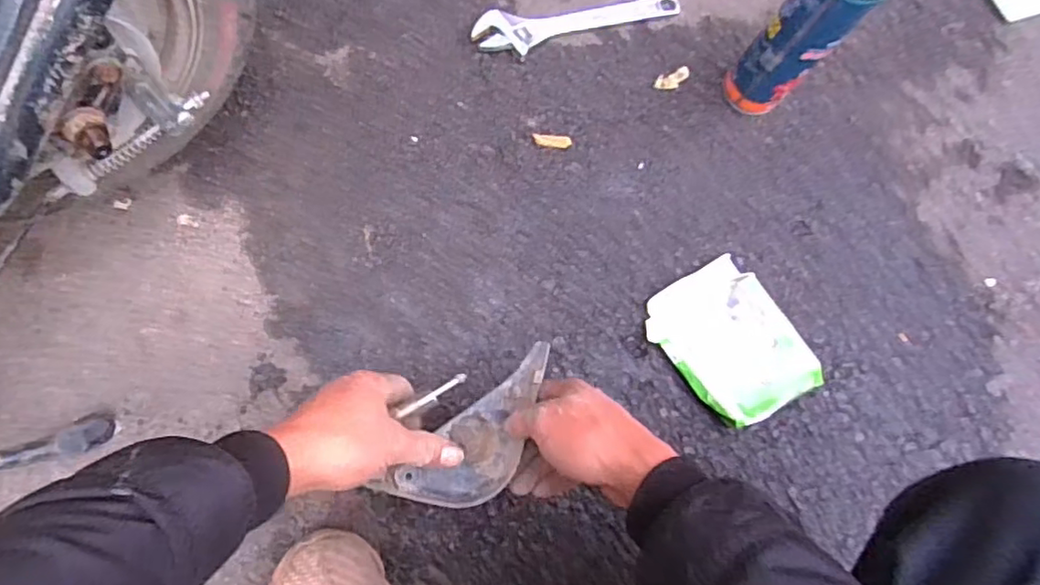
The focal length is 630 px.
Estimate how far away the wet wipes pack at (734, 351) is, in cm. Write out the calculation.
Opposite edges: (679, 278), (779, 410)
True size ≈ 16.5 cm
Apparent size = sqrt((779 - 679)^2 + (410 - 278)^2) = 166 px
Distance = focal length * true size / apparent size = 630 * 16.5 / 166 = 62.6 cm
